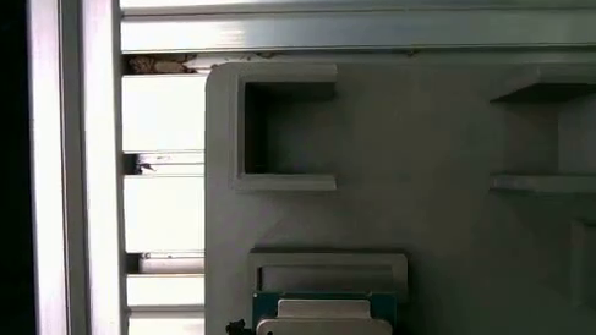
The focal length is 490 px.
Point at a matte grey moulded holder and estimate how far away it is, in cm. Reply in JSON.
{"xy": [572, 124], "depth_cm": 16.9}
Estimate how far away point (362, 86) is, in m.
0.184
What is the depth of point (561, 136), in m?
0.176
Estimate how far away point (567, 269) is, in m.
0.182
